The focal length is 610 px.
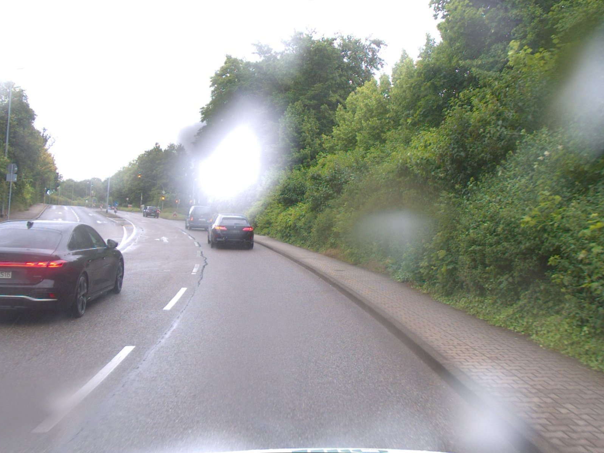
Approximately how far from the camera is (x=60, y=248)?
8377mm

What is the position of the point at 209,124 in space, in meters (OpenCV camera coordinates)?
(-9.32, -9.80, 61.76)

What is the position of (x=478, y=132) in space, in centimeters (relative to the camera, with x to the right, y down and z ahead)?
(316, -161, 1090)

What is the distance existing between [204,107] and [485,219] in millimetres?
54317

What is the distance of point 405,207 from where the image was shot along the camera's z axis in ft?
54.0

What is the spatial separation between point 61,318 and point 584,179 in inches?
291

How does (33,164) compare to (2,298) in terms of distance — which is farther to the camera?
(33,164)

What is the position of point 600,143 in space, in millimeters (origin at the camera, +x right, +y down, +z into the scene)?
(3863, -1023, 7842)

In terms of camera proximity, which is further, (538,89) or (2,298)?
(538,89)

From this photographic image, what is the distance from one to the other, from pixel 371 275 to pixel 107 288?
7.11 m

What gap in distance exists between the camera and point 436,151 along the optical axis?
41.6ft

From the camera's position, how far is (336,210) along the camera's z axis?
81.6 feet

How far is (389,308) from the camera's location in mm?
10027

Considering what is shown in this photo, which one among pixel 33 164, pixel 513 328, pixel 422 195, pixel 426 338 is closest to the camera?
pixel 426 338

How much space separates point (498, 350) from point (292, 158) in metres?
43.2

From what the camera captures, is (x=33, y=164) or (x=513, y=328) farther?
(x=33, y=164)

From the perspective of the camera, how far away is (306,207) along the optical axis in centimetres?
2853

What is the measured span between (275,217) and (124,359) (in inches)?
1193

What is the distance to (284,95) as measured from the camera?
53.8 metres

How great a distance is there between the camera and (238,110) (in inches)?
2267

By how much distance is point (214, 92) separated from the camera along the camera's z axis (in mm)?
58856

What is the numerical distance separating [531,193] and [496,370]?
399cm

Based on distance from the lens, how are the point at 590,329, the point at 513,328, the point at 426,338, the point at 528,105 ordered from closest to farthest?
the point at 590,329
the point at 426,338
the point at 513,328
the point at 528,105
